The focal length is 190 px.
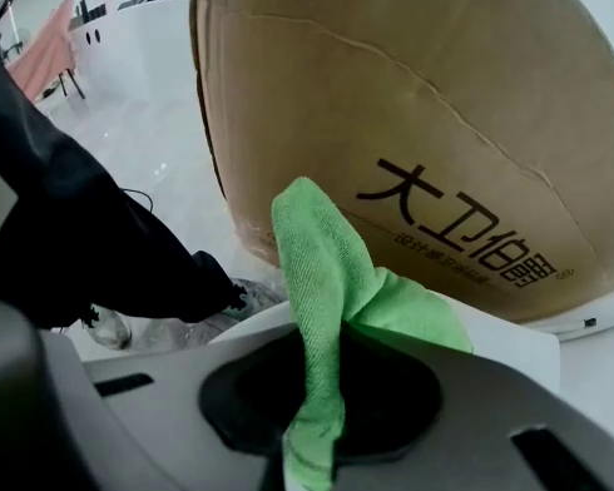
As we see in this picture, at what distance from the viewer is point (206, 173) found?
2.166 feet

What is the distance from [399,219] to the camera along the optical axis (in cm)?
20.7

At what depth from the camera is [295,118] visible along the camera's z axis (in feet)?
0.511

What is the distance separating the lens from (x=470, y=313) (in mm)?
131

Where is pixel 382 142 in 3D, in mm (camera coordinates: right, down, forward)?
(65, -91, 143)

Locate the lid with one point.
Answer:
(518,346)

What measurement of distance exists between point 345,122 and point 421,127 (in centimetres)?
6.5

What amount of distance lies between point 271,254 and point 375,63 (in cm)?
39.9

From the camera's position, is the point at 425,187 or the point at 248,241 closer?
the point at 425,187

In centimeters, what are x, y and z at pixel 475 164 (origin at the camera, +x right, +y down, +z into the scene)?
(14.5, -7.0, 11.7)

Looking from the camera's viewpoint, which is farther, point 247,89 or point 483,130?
point 247,89

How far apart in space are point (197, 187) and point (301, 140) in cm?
63.0

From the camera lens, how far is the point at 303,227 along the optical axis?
0.341ft

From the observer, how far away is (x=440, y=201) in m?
0.163

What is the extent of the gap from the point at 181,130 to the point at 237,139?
2.647ft

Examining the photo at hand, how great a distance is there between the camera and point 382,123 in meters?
0.129

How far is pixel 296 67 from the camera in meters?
0.116

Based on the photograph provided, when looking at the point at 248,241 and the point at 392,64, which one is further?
the point at 248,241

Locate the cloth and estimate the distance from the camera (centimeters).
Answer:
(330, 283), 10.1 centimeters
